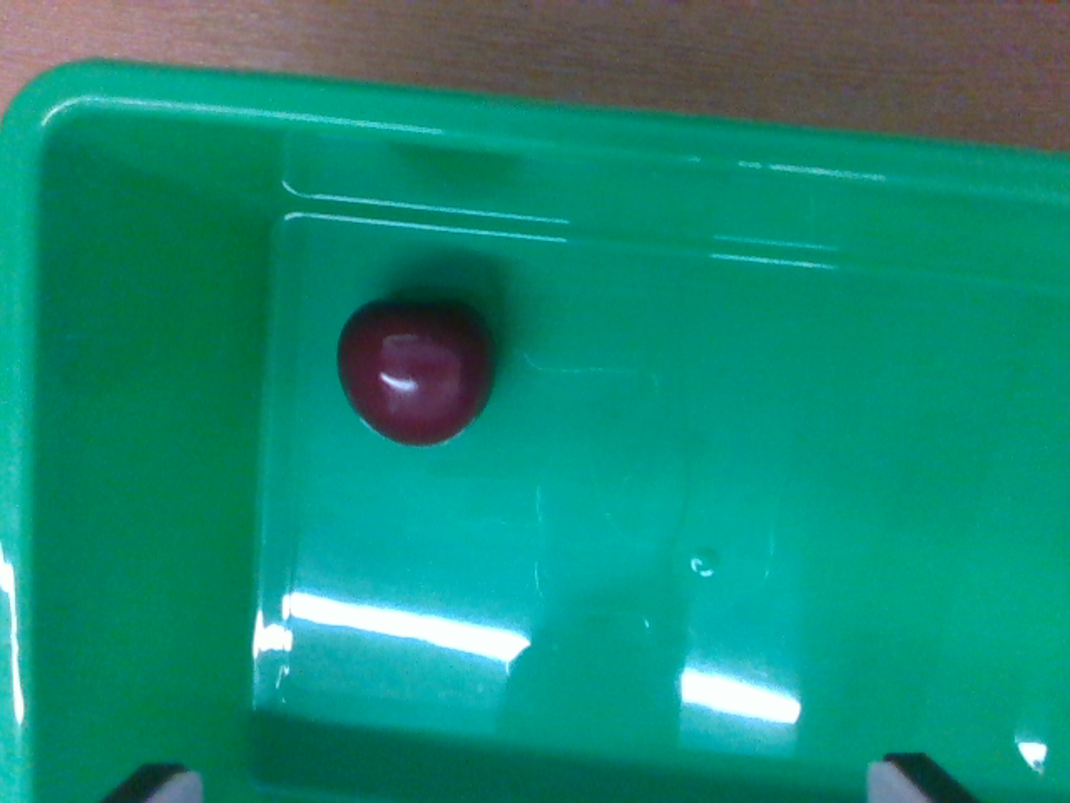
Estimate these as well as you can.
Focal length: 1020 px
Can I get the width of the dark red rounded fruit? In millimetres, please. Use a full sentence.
The dark red rounded fruit is approximately 51 mm in width.
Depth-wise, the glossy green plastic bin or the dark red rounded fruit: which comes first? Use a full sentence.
Depth-wise, of the glossy green plastic bin and the dark red rounded fruit, the nearer is the dark red rounded fruit.
